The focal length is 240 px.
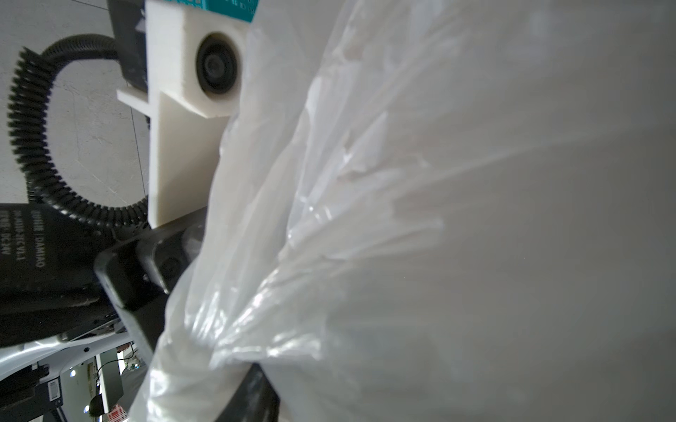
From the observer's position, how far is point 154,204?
9.1cm

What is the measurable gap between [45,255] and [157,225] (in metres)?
0.070

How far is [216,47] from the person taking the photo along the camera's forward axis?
7.2cm

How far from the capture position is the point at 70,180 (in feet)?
1.763

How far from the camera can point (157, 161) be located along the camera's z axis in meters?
0.080

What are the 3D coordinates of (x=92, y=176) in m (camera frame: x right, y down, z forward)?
(-0.553, -0.077, 0.560)

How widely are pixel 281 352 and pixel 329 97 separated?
0.067 meters

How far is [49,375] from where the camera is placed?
273 mm

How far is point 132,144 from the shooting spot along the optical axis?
0.588 metres

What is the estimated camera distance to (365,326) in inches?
2.70

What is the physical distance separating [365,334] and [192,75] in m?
0.088

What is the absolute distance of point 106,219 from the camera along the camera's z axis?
0.121 meters

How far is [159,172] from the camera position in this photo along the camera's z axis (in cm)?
8.2

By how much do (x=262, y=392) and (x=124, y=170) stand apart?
28.85 inches

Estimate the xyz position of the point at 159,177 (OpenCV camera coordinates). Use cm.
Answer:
(-5.8, -1.1, 8.3)

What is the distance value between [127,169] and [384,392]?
75.5cm

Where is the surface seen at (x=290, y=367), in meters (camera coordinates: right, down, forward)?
(-0.010, 0.042, 0.067)
